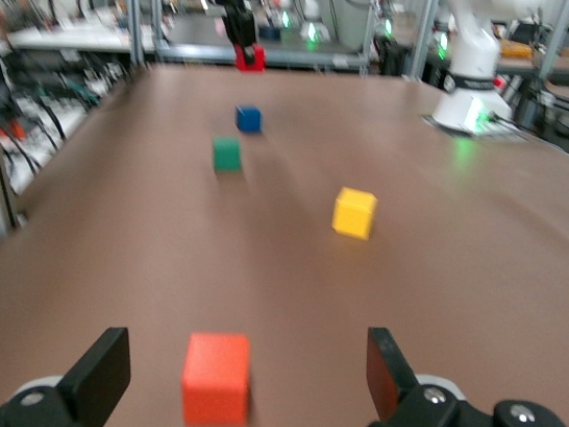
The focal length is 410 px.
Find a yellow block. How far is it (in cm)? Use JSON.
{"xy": [353, 205], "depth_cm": 58.2}
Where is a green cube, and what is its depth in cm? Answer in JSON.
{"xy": [226, 147], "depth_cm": 75.9}
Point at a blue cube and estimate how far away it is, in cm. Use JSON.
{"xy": [249, 118], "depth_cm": 97.7}
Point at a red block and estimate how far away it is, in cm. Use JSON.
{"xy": [215, 377], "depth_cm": 30.8}
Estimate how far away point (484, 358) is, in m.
0.41
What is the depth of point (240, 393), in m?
0.30
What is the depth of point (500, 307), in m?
0.48
